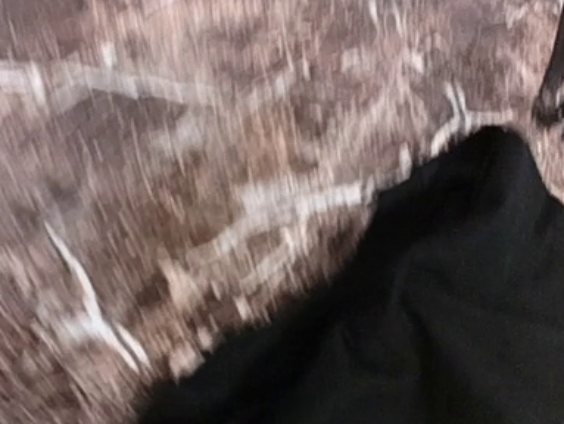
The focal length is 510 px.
(1) Let me know the depth of the surface at (x=442, y=37).
Options: 317 millimeters | 503 millimeters | 200 millimeters | 126 millimeters
Solution: 317 millimeters
(2) I'm checking: the surface at (x=365, y=202) further than 120 millimeters from the camera?
Options: Yes | No
Solution: Yes
(3) How much is the distance from the surface at (x=40, y=284) to the surface at (x=159, y=253)?
Options: 54 millimeters | 30 millimeters
Solution: 54 millimeters
(4) Compare the depth of the surface at (x=203, y=69) and the surface at (x=442, y=58). Which is farther?
Options: the surface at (x=442, y=58) | the surface at (x=203, y=69)
Solution: the surface at (x=442, y=58)
(5) How far apart are the surface at (x=486, y=283) and the surface at (x=442, y=37) in real space, point to point?
Options: 277 millimeters | 431 millimeters | 178 millimeters | 115 millimeters
Solution: 178 millimeters
(6) At what distance from the camera does the surface at (x=40, y=284) appear?
Options: 195 millimeters | 356 millimeters
Solution: 195 millimeters
(7) What is the depth value of the surface at (x=486, y=283)?
Options: 222 millimeters | 714 millimeters | 398 millimeters
Solution: 222 millimeters
(8) For this image, determine the depth of the surface at (x=159, y=253).
Options: 215 millimeters | 457 millimeters | 974 millimeters | 2075 millimeters
Solution: 215 millimeters
